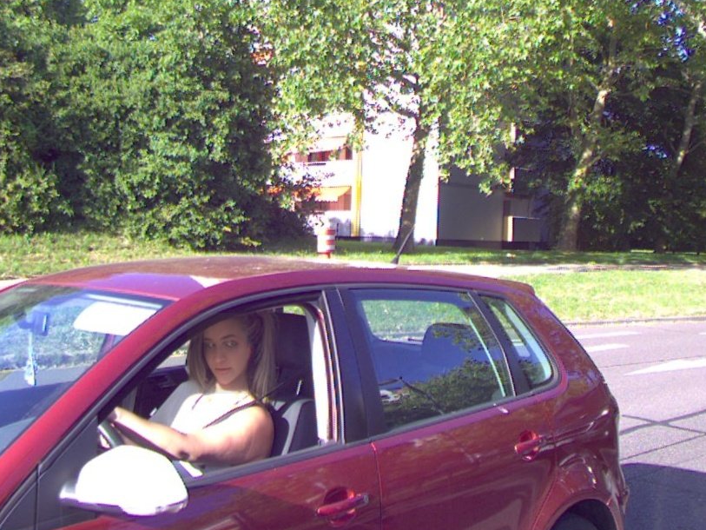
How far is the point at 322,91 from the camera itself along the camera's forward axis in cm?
2157

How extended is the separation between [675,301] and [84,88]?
1487cm

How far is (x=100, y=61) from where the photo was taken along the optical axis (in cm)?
2236

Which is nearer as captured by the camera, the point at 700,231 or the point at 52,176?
the point at 52,176

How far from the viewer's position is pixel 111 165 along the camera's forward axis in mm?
21224

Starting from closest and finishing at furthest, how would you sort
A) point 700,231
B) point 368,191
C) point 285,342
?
point 285,342
point 700,231
point 368,191

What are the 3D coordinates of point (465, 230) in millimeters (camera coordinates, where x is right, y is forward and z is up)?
(5968, 47758, 1796)

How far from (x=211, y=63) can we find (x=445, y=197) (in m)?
24.9

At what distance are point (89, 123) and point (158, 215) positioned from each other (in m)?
2.89

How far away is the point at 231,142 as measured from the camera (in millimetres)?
22955

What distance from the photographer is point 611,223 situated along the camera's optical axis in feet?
132

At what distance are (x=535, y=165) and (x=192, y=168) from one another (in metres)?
27.1

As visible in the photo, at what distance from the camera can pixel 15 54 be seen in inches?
899

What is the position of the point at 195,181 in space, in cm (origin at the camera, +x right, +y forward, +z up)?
(-411, 2196, 209)

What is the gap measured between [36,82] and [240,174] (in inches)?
233

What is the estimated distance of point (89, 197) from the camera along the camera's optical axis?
21.2 meters

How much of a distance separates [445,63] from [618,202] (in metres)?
20.6

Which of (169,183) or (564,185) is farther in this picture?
(564,185)

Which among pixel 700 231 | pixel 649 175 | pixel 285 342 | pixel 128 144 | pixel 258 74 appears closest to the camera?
pixel 285 342

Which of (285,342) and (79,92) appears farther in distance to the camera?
(79,92)

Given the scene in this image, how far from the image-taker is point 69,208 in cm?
2023

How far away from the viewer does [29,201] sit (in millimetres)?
19819

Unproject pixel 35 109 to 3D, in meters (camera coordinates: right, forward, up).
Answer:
(-8.01, 20.80, 3.74)
